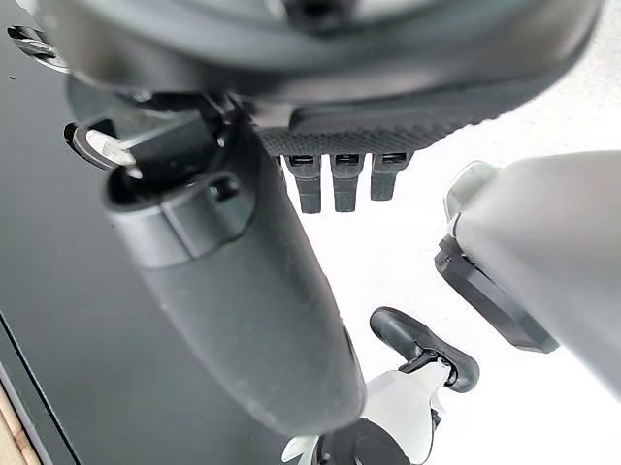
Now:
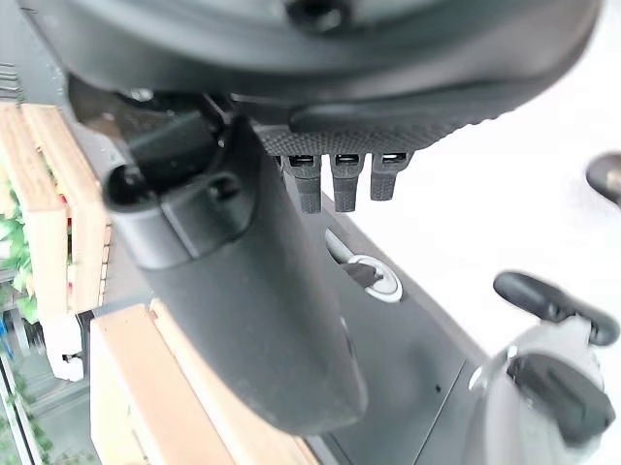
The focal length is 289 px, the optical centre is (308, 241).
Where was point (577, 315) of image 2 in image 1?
[439, 360]
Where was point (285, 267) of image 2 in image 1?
on the gripper
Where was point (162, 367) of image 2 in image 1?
out of view
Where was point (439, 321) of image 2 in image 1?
hidden
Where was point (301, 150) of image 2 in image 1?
on the gripper
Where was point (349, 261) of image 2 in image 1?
hidden
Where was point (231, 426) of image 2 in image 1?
out of view
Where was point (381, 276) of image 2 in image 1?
hidden
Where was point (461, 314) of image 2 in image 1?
hidden
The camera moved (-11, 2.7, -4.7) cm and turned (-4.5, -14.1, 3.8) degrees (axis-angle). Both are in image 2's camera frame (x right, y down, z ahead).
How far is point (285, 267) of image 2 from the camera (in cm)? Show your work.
Match in image 1: it moves with the camera, so can't triangulate
Depth by eye ≈ 6.3 cm
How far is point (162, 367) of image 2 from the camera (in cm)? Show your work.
Match in image 1: out of view, so can't triangulate
Depth by eye ≈ 36.0 cm
